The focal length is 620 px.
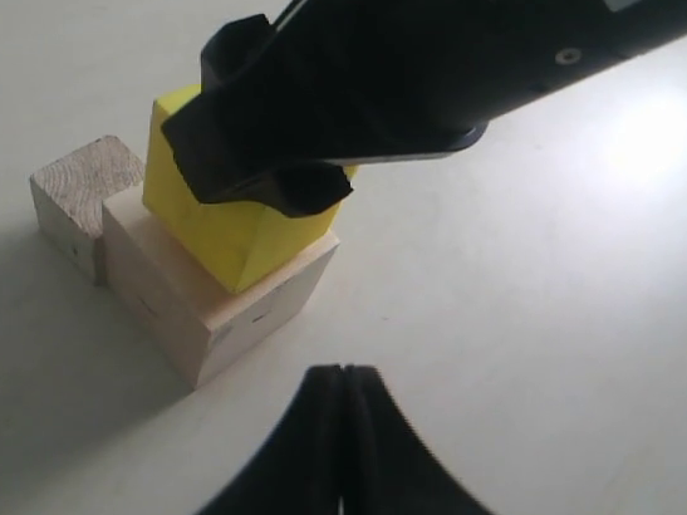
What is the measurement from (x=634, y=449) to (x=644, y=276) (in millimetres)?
133

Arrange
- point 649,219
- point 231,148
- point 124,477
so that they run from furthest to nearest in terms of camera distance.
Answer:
point 649,219 → point 124,477 → point 231,148

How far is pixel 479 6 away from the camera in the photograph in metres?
0.124

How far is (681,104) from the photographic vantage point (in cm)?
57.7

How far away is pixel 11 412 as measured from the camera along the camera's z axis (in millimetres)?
296

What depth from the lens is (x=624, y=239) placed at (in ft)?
1.541

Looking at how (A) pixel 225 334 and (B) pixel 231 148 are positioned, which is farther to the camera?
(A) pixel 225 334

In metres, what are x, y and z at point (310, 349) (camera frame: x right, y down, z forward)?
(-0.019, 0.053, 0.354)

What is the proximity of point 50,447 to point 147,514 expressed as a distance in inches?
2.17

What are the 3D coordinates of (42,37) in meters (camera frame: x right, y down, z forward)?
(-0.200, -0.146, 0.411)

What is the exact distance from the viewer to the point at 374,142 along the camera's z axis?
155mm

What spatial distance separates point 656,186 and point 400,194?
0.757ft

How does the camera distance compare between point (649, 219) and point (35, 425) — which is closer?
point (35, 425)

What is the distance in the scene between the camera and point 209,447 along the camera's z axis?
0.313 m

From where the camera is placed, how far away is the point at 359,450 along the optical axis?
8.7 cm

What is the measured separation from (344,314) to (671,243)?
10.94 inches

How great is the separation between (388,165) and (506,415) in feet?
0.611

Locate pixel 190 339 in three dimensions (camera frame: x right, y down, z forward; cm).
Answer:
(-7.0, 3.8, 28.4)

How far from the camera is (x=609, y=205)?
19.04 inches

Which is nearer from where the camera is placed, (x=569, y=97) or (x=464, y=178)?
(x=464, y=178)

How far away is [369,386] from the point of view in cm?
10.6

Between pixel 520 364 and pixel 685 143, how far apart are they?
0.984 feet

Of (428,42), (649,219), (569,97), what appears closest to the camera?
(428,42)
